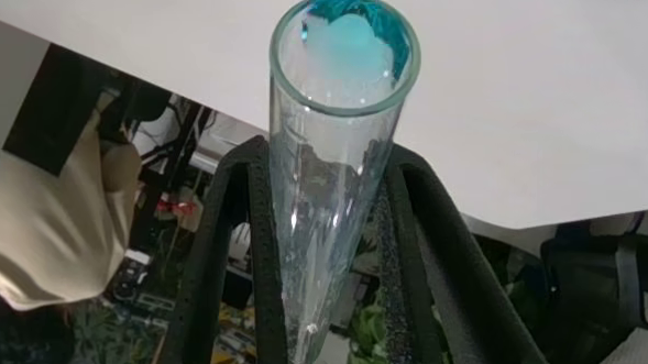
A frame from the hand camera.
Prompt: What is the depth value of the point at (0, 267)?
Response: The camera is 150.0 cm from the point at (0, 267).

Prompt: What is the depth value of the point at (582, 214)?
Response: The camera is 47.0 cm from the point at (582, 214).

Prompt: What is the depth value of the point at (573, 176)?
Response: The camera is 40.2 cm from the point at (573, 176).

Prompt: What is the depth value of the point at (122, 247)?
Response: The camera is 167.4 cm from the point at (122, 247).

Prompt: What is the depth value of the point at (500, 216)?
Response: The camera is 56.3 cm from the point at (500, 216).

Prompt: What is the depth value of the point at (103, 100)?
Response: The camera is 160.1 cm from the point at (103, 100).

